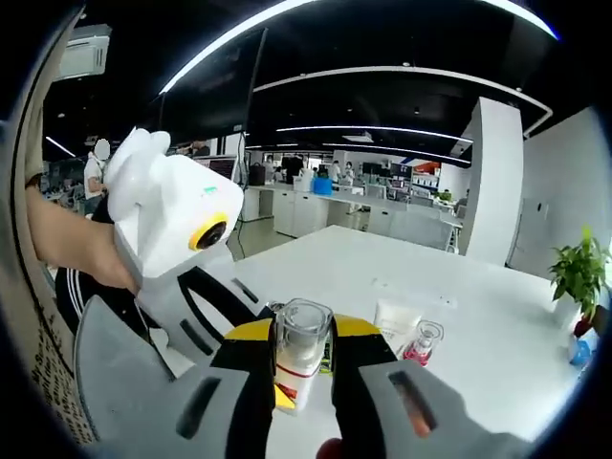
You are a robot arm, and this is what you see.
The red-collared bottle at pixel [422, 342] and the point at [169, 323] differ in depth, and the closer of them is the point at [169, 323].
The segment joining the white tube at pixel [394, 320] and the red-collared bottle at pixel [422, 342] has a length of 4.9 cm.
In camera coordinates, the white tube at pixel [394, 320] has a depth of 20.8 cm.
The direct distance between the point at [169, 323] and the point at [170, 365] works out to 29.3 cm.
